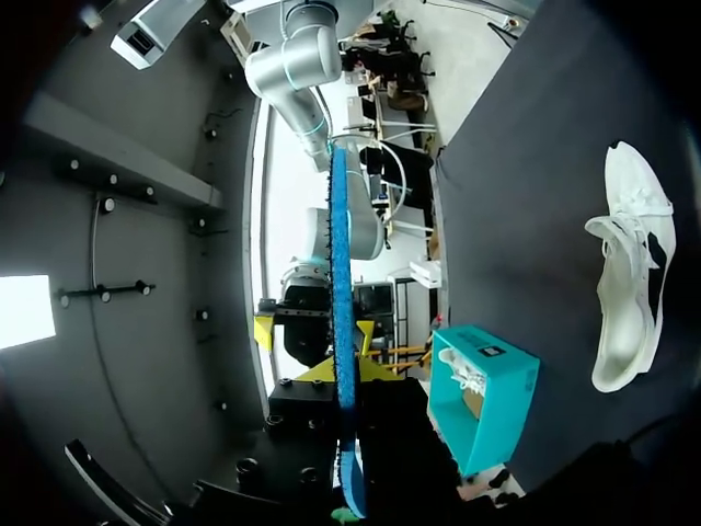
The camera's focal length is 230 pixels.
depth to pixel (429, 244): 2.92 m
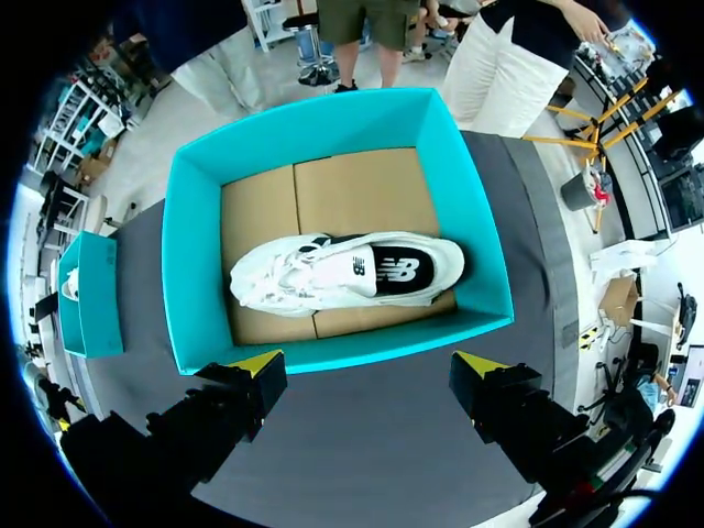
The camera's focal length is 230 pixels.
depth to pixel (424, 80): 1.28 m
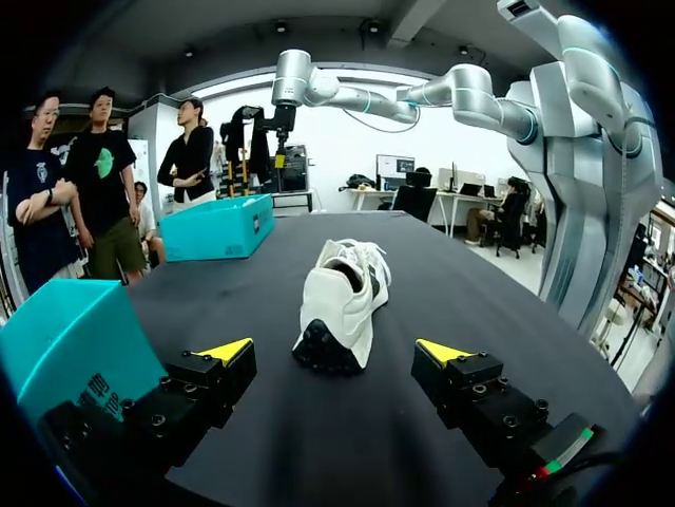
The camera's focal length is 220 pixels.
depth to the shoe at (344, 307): 0.21 m
